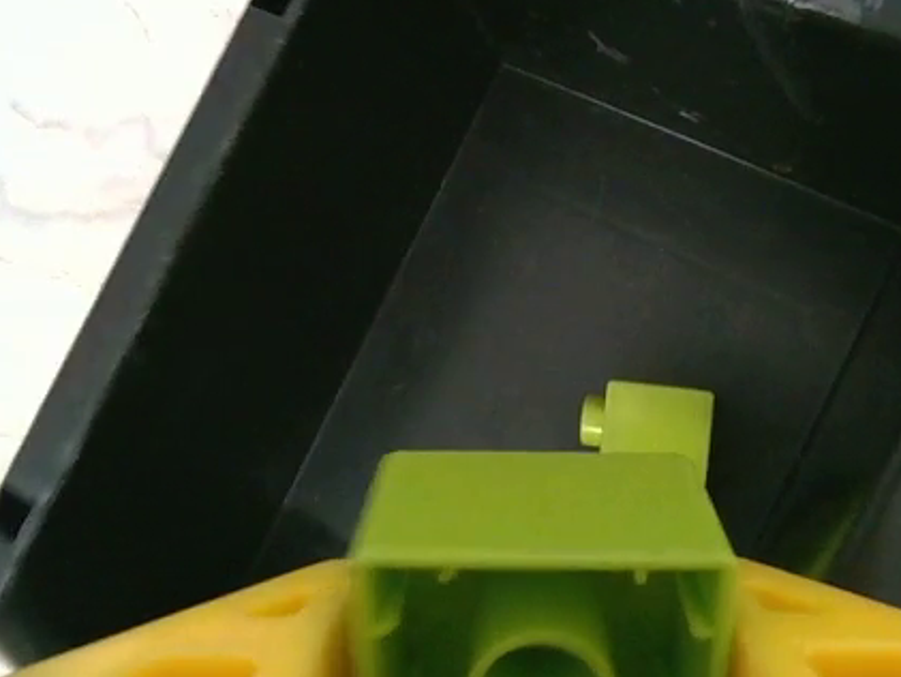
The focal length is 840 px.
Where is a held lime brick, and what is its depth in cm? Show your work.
Pixel: (544, 615)
Opposite edges: (352, 624), (732, 624)
Span in the image = 732 - 352 = 380 px
Actual span ≈ 3.3 cm
Depth = focal length × actual span / span in the image = 840 × 3.3 / 380 = 7.3 cm
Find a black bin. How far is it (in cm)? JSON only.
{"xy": [270, 283], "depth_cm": 15.3}
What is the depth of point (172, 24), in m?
0.227
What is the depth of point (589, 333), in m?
0.187
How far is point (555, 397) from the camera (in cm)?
18.7
